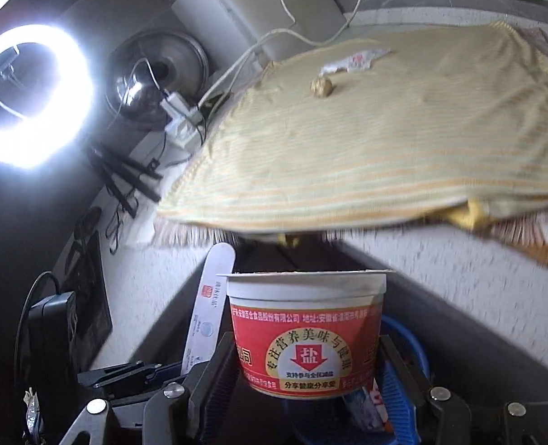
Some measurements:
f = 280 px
<question>I want the depth gap: how far behind pixel [444, 252] is pixel [259, 130]?</question>
<answer>8.8 in</answer>
<question>I want the depth gap: how far behind pixel [139, 346] is pixel [191, 172]?</question>
<answer>5.3 in</answer>
<question>I want the depth gap: how far behind pixel [495, 176] is pixel [222, 94]?</question>
<answer>19.0 in</answer>
